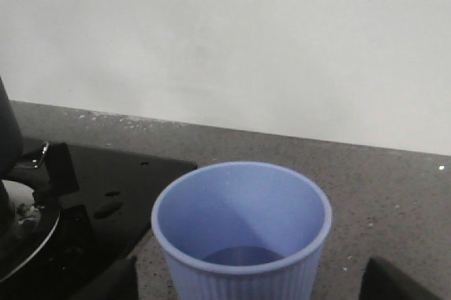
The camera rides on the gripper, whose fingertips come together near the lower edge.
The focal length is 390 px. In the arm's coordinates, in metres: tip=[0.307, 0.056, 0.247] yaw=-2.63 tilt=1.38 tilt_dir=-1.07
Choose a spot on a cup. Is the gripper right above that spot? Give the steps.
Cup: pixel (240, 268)
Where the gripper would land: below the picture
Offset right in the picture ≈ -0.006 m
Offset up in the picture ≈ 0.028 m
Picture right, in the arm's axes = (cos(yaw), sin(yaw)) = (cos(-2.63), sin(-2.63)) = (-0.872, -0.490)
Picture up, in the arm's axes = (-sin(yaw), cos(yaw)) = (0.490, -0.872)
Move = offset right × picture right + offset up × picture up = -0.006 × (-0.872, -0.490) + 0.028 × (0.490, -0.872) = (0.019, -0.021) m
New position = tip + move = (0.307, 0.056) + (0.019, -0.021) = (0.326, 0.035) m
Length of the move = √(0.019² + (-0.021)²) = 0.028 m
Lined up (within 0.02 m)? 0.028 ≥ 0.02, so no
